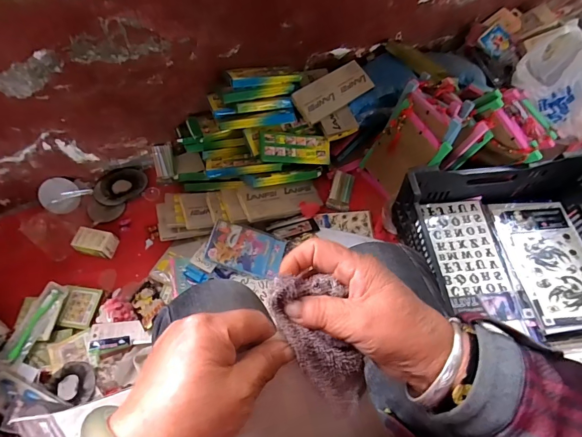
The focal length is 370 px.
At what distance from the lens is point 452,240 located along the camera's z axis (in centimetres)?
83.5

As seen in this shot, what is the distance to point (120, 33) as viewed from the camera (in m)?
0.732

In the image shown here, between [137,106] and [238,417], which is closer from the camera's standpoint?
[238,417]

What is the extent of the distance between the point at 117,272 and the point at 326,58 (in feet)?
2.502

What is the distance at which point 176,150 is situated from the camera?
104.0cm

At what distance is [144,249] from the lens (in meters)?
0.913

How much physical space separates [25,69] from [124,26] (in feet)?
0.670

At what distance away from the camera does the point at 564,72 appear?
0.913 m

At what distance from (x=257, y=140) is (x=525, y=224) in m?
0.654

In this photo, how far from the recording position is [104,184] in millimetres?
975

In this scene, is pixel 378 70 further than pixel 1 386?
Yes

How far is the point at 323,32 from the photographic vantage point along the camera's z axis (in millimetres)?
938

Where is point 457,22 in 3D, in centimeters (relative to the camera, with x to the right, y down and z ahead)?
(49.8, -58.4, 110.9)

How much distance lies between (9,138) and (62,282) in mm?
335

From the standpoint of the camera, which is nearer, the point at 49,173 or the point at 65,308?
the point at 65,308

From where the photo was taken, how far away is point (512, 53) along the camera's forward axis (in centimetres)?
105.1

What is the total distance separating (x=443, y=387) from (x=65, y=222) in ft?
3.243

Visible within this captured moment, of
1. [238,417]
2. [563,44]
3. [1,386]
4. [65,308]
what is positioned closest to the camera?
[238,417]

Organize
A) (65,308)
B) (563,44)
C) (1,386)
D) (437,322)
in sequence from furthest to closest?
(563,44) > (65,308) > (1,386) > (437,322)

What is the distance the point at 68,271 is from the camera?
0.882m

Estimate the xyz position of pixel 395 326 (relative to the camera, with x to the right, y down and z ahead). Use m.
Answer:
(0.064, 0.067, 0.229)

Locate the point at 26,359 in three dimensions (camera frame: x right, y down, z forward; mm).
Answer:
(-549, 292, 772)

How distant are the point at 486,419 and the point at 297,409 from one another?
4.86 inches
